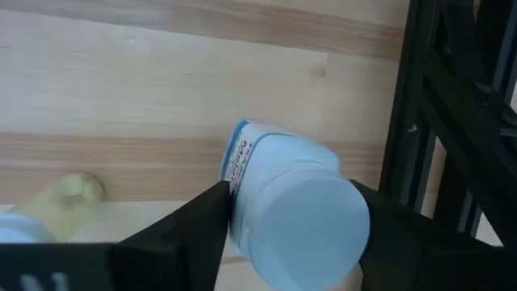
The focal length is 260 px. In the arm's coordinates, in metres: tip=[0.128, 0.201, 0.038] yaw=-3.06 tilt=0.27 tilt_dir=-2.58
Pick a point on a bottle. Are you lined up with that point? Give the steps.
Bottle: pixel (300, 221)
Spot straight below the gripper: (286, 192)
Error right in the image ~ -0.007 m (measured in the arm's xy plane; from this camera angle, the point appears right of the landing spot)
Error up in the image ~ 0.005 m (measured in the arm's xy plane; from this camera angle, the point appears below the landing spot)
Image right, in the arm's axes = (cos(yaw), sin(yaw)) = (cos(-3.06), sin(-3.06)) = (-0.997, -0.082)
Image up, in the arm's axes = (-sin(yaw), cos(yaw)) = (0.082, -0.997)
Move = error right * image right + error up * image up = -0.007 * (-0.997, -0.082) + 0.005 * (0.082, -0.997) = (0.007, -0.004) m
New position = tip + move = (0.128, 0.201) + (0.007, -0.004) = (0.135, 0.197) m
Distance to move = sqrt(0.007**2 + (-0.004)**2) = 0.008 m
Lined up (within 0.02 m)? 0.008 < 0.02, so yes
